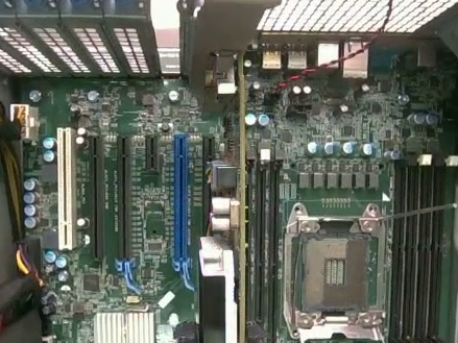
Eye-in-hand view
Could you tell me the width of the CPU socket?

Approximately 3.0 in.

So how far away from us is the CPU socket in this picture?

Approximately 12.1 in.

